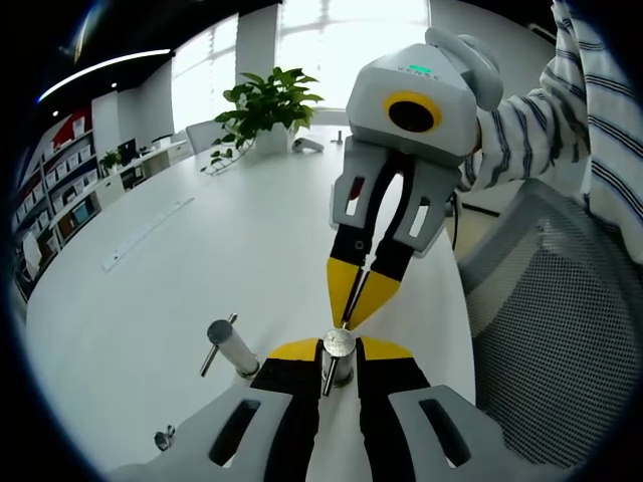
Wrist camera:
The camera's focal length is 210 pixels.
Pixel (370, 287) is 0.082 metres above the table.
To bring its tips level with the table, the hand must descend 0.064 metres.
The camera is 0.181 metres above the table.
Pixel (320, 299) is 0.000 metres above the table.
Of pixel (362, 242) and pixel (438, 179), pixel (362, 242) is lower.
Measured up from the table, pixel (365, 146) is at 0.154 metres.
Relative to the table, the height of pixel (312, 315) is 0.000 metres.
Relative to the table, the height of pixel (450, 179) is 0.143 metres.
